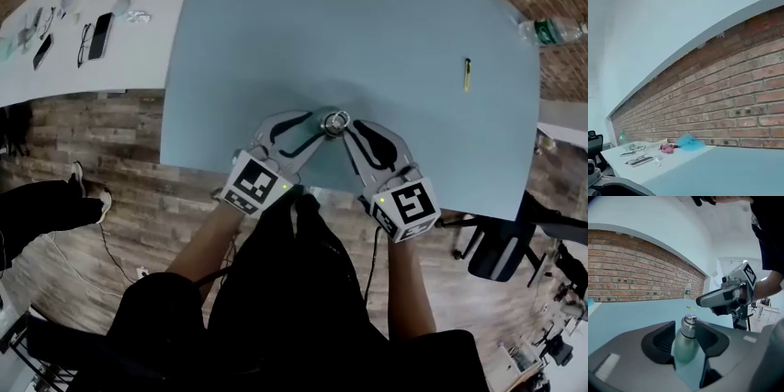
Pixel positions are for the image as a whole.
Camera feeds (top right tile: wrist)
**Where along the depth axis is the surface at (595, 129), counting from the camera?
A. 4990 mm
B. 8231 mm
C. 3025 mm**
C.

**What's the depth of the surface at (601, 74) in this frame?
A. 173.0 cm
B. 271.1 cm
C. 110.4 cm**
B.

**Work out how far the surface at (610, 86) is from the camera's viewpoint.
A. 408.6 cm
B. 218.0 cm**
B.

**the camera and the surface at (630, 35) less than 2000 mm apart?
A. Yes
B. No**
A.

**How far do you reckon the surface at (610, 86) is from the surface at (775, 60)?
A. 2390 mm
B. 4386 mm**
A.

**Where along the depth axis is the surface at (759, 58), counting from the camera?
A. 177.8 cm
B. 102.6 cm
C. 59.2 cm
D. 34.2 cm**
C.

